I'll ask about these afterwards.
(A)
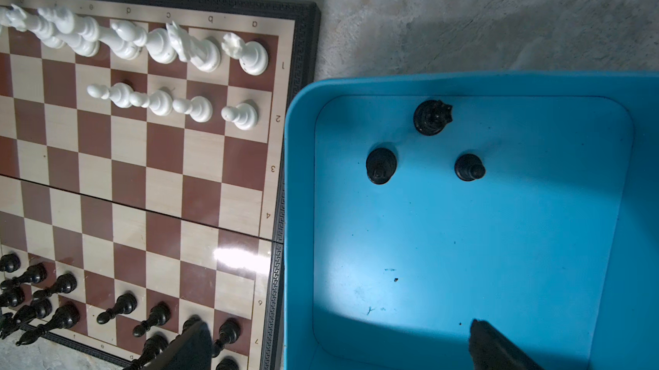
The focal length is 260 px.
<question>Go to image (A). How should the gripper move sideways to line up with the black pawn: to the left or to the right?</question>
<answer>Left.</answer>
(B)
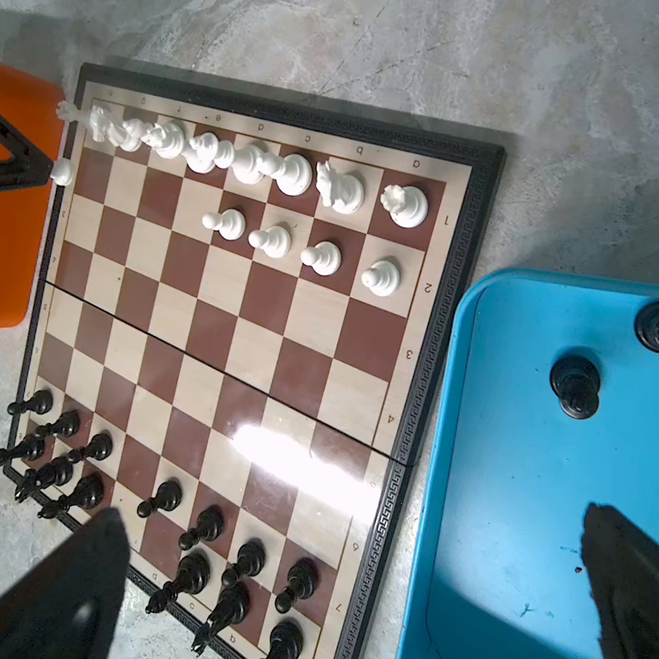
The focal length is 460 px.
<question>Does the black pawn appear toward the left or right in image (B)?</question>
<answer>Right.</answer>
